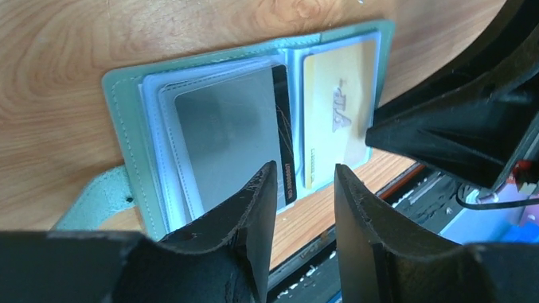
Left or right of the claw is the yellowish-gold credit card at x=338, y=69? Right.
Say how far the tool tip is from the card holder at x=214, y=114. 48 millimeters.
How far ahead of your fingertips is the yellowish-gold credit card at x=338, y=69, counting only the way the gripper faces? 66 millimeters.
